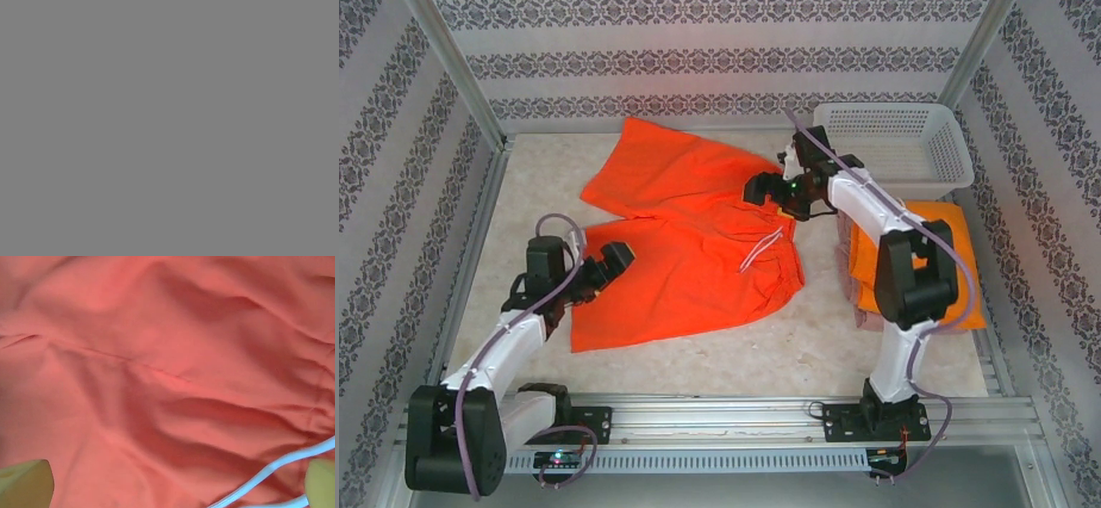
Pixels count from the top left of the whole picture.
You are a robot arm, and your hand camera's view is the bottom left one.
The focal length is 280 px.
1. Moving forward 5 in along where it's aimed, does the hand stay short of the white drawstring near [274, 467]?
No.
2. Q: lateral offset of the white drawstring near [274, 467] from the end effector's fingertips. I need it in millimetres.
Right: 62 mm.
